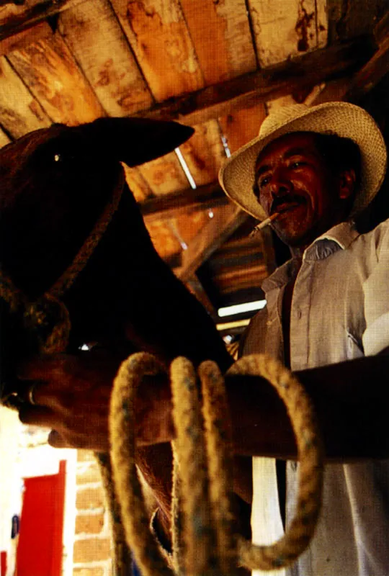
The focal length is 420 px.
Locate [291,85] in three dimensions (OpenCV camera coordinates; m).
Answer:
(0.42, -0.89, 1.83)

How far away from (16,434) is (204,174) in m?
2.43

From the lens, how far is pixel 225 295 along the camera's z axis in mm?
3451

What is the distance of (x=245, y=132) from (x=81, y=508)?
7.87ft

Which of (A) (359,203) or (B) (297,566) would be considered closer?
(B) (297,566)

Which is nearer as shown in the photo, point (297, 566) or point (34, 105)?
point (297, 566)

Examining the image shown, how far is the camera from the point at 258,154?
5.60 feet

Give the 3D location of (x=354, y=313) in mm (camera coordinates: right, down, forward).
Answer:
(379, 61, 993)

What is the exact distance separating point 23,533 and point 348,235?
321 cm

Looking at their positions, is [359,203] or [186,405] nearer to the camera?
[186,405]

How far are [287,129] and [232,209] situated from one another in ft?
2.82

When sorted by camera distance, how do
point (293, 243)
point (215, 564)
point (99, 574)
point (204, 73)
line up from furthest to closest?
point (99, 574)
point (204, 73)
point (293, 243)
point (215, 564)

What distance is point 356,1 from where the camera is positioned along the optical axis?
1.63m

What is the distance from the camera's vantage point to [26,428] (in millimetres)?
3209

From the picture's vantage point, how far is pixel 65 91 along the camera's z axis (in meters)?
1.89

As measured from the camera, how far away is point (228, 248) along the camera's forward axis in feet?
10.2

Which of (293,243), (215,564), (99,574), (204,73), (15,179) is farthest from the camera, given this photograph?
(99,574)

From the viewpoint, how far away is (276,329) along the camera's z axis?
1.25m

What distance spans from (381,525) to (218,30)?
1.75m

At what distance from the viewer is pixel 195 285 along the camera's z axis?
9.87 feet

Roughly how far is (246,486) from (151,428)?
0.58m

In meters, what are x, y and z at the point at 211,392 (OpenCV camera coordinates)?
(0.02, 0.13, 0.53)

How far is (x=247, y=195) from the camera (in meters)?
1.90
